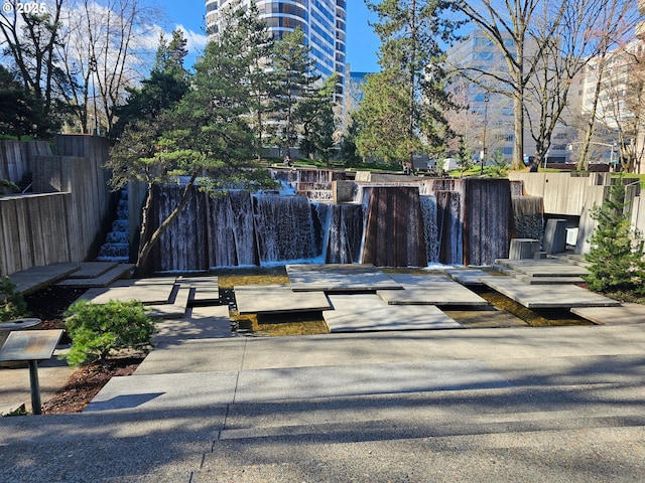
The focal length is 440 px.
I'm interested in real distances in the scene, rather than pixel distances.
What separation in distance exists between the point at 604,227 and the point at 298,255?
368 inches

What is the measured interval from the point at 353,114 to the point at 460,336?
83.5 feet

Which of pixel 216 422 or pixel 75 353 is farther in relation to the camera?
pixel 75 353

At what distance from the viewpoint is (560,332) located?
7363mm

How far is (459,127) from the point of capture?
52438mm

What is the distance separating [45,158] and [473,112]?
2156 inches

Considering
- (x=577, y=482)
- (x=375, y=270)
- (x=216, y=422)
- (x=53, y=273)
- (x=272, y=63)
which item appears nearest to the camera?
(x=577, y=482)

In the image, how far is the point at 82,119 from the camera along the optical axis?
23.4m

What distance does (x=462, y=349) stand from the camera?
6.34 metres

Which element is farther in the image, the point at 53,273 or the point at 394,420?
the point at 53,273

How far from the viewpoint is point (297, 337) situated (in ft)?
23.0

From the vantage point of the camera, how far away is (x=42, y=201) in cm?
1023

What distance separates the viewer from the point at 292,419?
3.32 meters

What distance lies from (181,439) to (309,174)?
22581mm

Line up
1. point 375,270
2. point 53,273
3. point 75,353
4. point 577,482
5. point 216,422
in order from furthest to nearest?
point 375,270, point 53,273, point 75,353, point 216,422, point 577,482

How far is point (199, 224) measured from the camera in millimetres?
14617

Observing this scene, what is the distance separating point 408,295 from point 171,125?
22.3 ft

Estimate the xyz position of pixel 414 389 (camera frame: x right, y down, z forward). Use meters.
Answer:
(0.92, 1.48, 4.42)

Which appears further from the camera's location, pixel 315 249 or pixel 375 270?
pixel 315 249

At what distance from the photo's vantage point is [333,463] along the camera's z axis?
2.29m

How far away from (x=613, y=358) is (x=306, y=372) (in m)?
3.78

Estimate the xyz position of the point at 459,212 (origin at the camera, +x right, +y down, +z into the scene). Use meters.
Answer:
(5.07, -1.07, 16.52)

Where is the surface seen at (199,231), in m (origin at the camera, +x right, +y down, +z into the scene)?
(-4.05, -0.31, 14.59)
